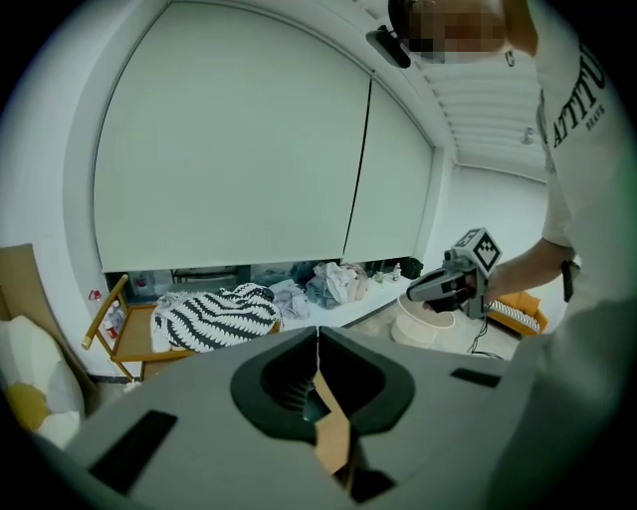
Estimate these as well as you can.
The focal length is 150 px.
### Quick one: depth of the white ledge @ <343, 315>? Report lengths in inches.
53.1

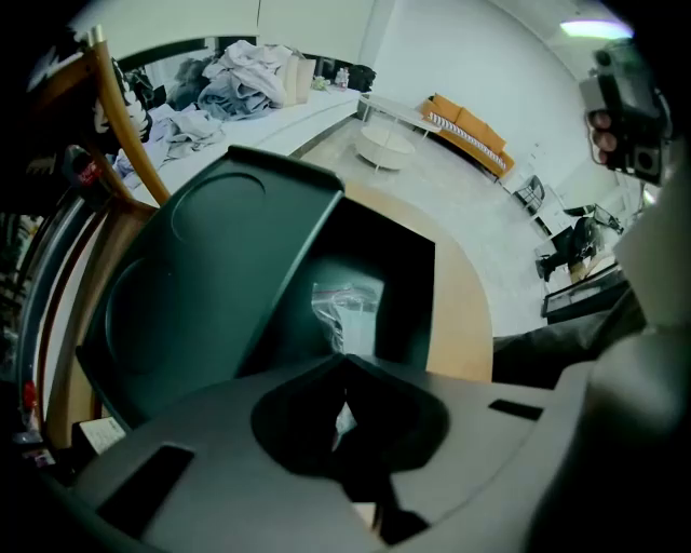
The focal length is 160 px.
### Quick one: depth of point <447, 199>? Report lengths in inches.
47.5

